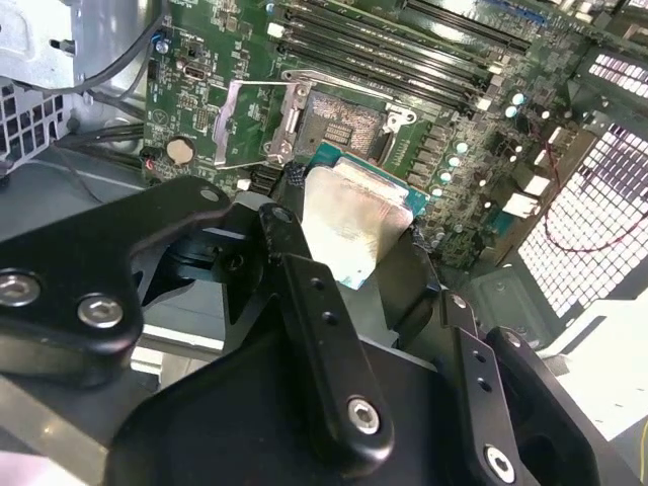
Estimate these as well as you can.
Which is nearest the camera out of the spot at x=415, y=341 and the spot at x=284, y=150? Reply in plain English. Comparing the spot at x=415, y=341 and the spot at x=284, y=150, the smaller distance from the camera belongs to the spot at x=415, y=341.
What's the distance from my viewpoint to the spot at x=452, y=85? Reply in plain English. Looking through the camera, the spot at x=452, y=85 is about 281 mm away.
Using depth, how far is the spot at x=452, y=85 from the spot at x=456, y=322? Reply in plain English. The spot at x=452, y=85 and the spot at x=456, y=322 sit about 225 mm from each other.
